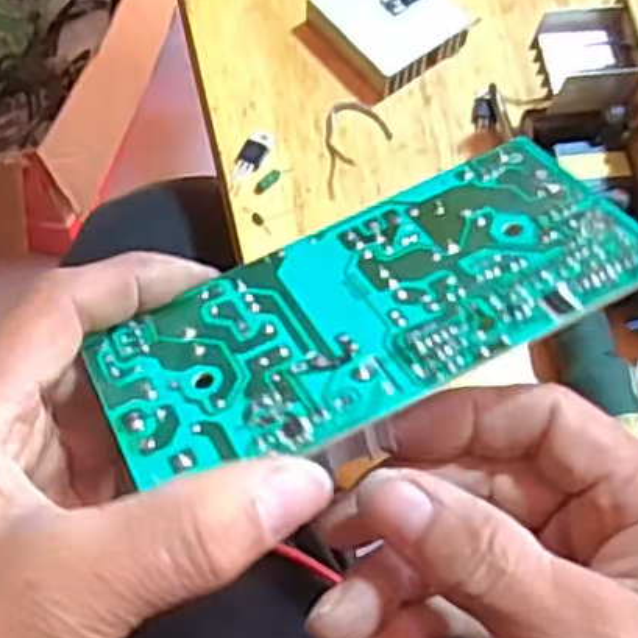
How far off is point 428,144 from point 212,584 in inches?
9.36

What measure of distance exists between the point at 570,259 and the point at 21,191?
657 millimetres

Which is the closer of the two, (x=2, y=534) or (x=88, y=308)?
(x=2, y=534)

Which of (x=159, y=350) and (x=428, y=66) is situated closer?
(x=159, y=350)

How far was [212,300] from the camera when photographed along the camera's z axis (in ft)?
0.92

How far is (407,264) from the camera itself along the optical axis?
10.76 inches

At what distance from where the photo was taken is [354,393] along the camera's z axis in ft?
0.81

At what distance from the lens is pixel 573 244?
0.873 ft

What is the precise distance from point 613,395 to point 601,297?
0.342 feet

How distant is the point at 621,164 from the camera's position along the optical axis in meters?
0.36

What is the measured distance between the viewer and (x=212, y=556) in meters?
0.21

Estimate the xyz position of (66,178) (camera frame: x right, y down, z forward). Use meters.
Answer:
(-0.222, -0.123, 0.858)

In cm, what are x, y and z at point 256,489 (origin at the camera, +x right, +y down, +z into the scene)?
(-1.4, 3.8, 22.2)

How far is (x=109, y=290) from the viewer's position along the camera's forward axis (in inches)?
10.43

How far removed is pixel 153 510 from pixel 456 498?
0.259ft

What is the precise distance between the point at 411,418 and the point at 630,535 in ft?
0.21

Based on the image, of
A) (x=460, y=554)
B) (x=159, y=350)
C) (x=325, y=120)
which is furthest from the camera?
(x=325, y=120)

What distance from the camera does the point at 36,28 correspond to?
1009 mm

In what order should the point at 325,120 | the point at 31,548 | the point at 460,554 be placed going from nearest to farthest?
1. the point at 31,548
2. the point at 460,554
3. the point at 325,120

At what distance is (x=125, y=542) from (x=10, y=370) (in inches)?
2.43

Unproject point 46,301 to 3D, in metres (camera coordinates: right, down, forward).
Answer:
(-0.072, -0.005, 0.257)

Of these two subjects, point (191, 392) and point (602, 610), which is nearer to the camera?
point (602, 610)

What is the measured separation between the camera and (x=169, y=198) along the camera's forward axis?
44.0 cm
